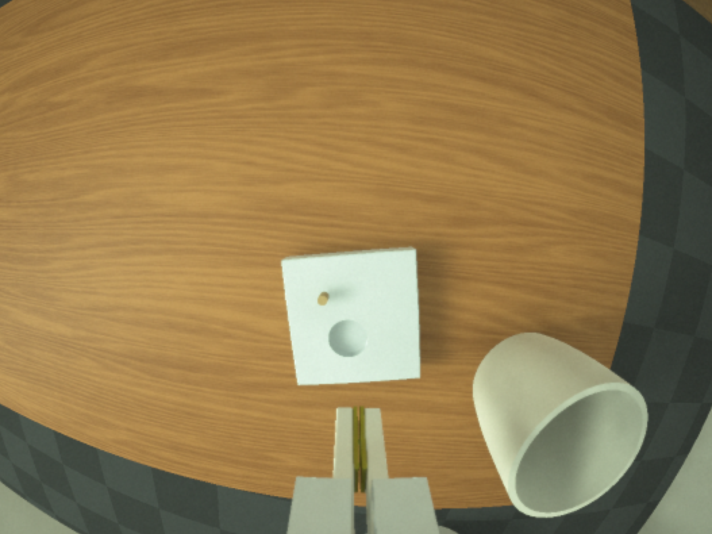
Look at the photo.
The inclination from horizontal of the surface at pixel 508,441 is 90°.
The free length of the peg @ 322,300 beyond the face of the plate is 0.9 cm.
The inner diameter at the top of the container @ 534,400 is 6.7 cm.
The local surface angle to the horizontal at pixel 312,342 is 0°.
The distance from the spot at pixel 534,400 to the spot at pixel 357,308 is 9.3 cm.
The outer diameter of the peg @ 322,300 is 0.5 cm.
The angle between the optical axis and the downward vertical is 9°.
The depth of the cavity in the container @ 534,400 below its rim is 7.5 cm.
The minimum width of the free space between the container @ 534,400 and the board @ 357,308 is 3.3 cm.
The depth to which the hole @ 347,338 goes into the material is 0.6 cm.
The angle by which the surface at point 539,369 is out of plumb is 2°.
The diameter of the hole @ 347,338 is 2.0 cm.
